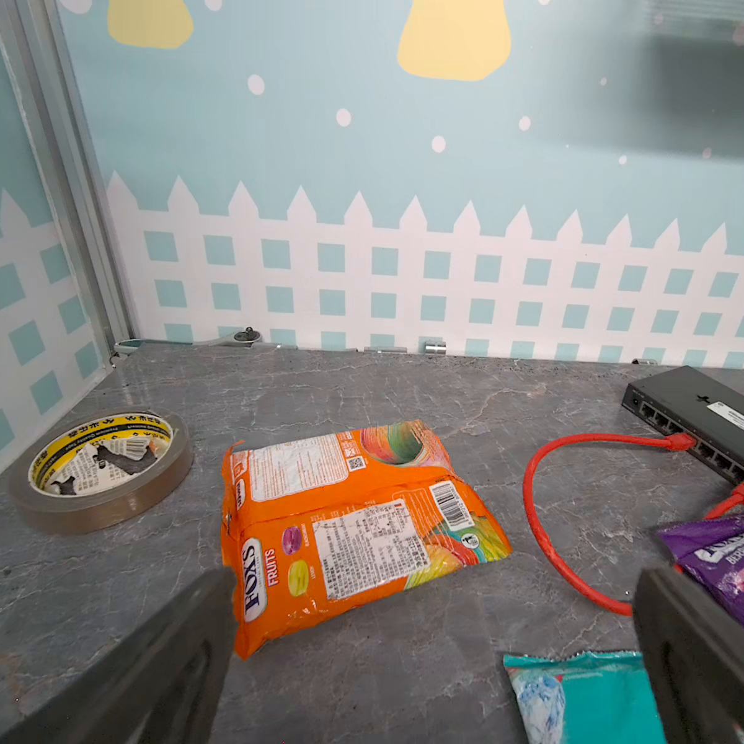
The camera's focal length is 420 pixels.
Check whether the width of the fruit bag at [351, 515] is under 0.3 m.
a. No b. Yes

b.

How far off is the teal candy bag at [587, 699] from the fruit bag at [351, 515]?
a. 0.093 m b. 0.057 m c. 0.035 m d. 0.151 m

d.

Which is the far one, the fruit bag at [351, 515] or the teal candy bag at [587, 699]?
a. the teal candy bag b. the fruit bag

b.

